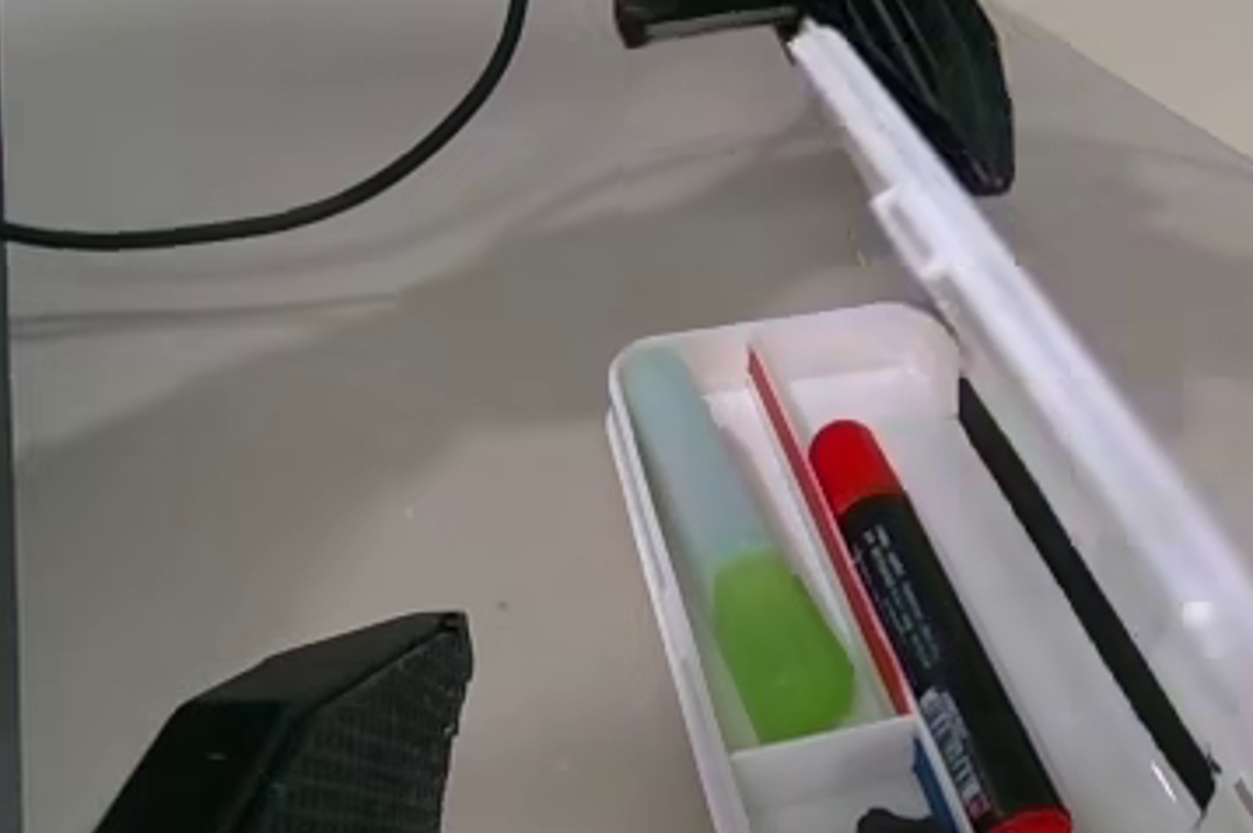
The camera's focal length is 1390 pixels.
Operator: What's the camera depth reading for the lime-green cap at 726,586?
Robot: Seen from the camera, the lime-green cap at 726,586 lies at a depth of 285mm.
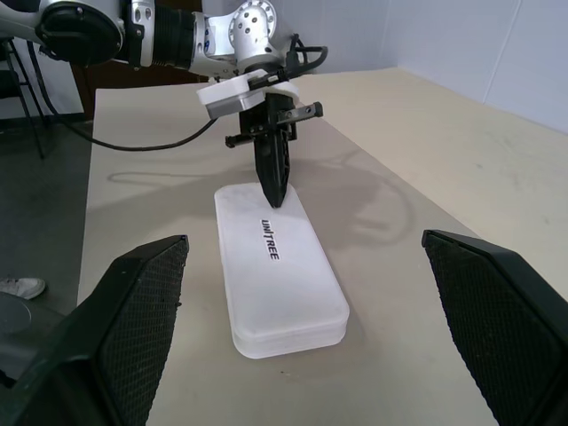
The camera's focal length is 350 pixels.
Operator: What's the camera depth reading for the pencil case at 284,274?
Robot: Seen from the camera, the pencil case at 284,274 lies at a depth of 261mm.
